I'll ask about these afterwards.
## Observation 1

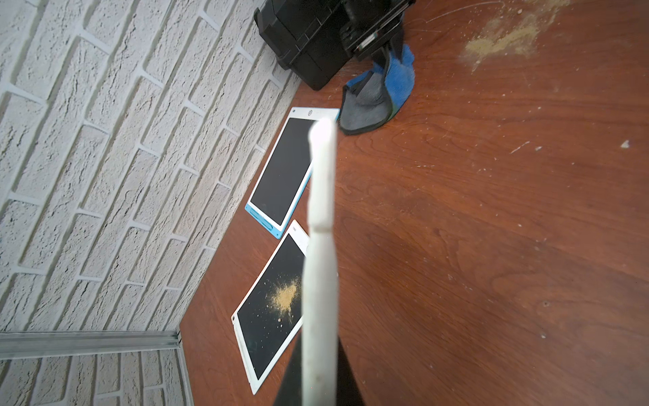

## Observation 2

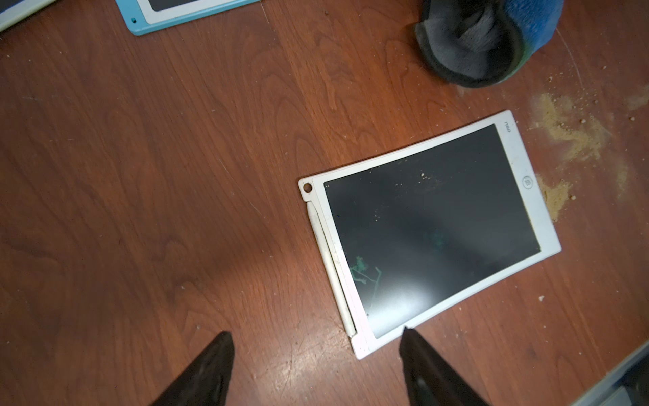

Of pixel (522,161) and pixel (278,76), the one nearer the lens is pixel (278,76).
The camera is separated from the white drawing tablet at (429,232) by 225 millimetres.
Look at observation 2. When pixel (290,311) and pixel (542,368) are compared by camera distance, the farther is pixel (542,368).
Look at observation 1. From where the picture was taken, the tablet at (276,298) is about 428 millimetres away.
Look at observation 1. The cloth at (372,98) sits 405 millimetres from the camera.
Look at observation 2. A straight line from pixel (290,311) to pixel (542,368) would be 268 millimetres long.
